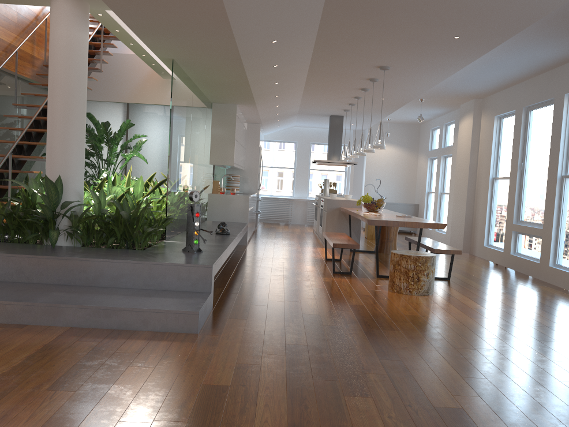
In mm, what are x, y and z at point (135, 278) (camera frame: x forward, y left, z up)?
(4026, 1168, -510)

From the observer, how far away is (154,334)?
11.1 ft

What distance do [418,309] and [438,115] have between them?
7.52 m

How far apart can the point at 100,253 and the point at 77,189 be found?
0.78 metres

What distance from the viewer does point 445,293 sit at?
5287 mm

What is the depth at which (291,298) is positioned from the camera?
470 centimetres

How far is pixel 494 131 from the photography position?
831cm

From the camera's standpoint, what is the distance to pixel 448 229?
10.3 metres

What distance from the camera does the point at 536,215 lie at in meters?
6.90

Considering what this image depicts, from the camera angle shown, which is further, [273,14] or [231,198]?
[231,198]

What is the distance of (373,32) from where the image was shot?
4.87 m

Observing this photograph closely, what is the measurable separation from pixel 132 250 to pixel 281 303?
1.42 meters

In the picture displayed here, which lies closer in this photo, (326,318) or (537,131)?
(326,318)

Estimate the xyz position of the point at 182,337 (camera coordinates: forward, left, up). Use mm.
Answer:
(3346, 670, -813)

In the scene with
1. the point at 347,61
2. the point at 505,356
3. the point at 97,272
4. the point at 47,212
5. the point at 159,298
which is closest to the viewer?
the point at 505,356

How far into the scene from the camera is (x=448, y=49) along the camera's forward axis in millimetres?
5310

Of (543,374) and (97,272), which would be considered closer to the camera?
(543,374)

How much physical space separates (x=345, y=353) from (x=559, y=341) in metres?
1.72

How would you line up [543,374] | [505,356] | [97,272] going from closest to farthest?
[543,374], [505,356], [97,272]

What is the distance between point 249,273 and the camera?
5.81 meters

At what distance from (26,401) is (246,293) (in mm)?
2591

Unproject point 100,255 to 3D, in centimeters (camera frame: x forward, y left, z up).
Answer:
(418, 150, -35)

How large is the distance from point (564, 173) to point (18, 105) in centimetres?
686
